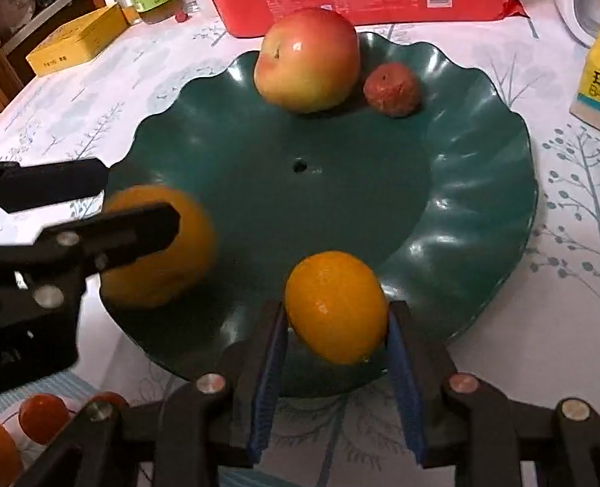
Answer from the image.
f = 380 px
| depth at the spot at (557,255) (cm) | 15 |
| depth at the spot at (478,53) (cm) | 25 |
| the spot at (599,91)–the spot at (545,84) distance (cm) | 6 |
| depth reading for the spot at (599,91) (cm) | 16 |
